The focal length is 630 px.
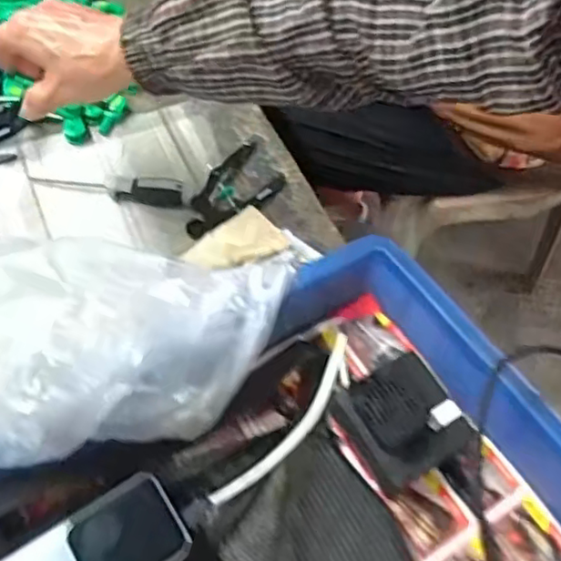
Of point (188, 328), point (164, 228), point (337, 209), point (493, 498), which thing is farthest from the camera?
point (337, 209)

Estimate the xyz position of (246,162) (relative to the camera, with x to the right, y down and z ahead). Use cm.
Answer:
(-3.4, -11.6, 61.5)

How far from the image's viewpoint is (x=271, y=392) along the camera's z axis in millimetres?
467

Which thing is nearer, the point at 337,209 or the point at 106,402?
the point at 106,402

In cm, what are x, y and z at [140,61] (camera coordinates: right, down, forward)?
(-8.8, -13.8, 39.1)

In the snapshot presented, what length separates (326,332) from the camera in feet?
1.640

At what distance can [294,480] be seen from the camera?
42.7 cm

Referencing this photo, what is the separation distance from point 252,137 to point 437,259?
86.6 centimetres

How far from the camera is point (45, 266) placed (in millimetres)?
361

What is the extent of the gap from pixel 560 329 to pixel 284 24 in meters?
1.150

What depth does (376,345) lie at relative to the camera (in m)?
0.495

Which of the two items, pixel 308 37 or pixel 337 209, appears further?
pixel 337 209

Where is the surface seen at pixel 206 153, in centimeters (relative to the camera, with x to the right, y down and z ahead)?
(-7.4, -12.6, 62.0)

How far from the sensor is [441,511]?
431 mm

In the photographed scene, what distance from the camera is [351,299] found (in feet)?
1.633

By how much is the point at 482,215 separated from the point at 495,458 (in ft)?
1.925

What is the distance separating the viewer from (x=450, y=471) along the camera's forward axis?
44.1 centimetres

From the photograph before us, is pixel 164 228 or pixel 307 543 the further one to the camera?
pixel 164 228

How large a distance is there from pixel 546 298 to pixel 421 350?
976mm

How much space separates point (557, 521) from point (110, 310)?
12.66 inches

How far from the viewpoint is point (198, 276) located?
41.7 centimetres

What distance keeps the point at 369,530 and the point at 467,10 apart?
1.020ft

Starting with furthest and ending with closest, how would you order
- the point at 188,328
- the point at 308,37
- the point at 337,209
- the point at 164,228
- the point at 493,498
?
the point at 337,209, the point at 164,228, the point at 493,498, the point at 188,328, the point at 308,37
